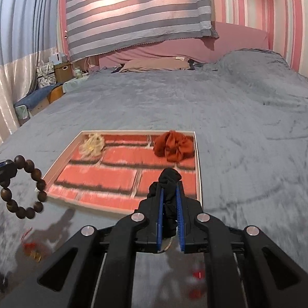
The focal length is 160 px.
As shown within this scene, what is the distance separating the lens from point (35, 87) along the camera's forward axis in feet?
5.11

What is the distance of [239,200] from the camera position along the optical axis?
0.26 metres

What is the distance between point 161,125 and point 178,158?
0.18 m

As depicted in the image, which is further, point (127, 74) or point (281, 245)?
point (127, 74)

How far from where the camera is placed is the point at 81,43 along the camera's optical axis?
1461 mm

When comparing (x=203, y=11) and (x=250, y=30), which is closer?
(x=203, y=11)

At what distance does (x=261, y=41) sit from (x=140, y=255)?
2.09 metres

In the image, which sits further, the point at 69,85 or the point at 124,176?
the point at 69,85

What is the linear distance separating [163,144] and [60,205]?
262 millimetres

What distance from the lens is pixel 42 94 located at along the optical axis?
4.753ft

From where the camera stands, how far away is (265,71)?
2.463 ft

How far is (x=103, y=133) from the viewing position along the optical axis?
44.2 cm

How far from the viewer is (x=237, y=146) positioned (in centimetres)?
38.9

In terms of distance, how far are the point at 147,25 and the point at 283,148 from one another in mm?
1704

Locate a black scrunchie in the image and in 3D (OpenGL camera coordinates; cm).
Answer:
[169,189], at (1.0, -2.5, -11.0)

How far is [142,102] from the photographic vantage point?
67.4 cm

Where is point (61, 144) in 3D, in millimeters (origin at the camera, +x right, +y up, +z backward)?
(-303, 28, -464)

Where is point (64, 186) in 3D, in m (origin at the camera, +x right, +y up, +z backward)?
(-0.206, -0.075, -0.324)
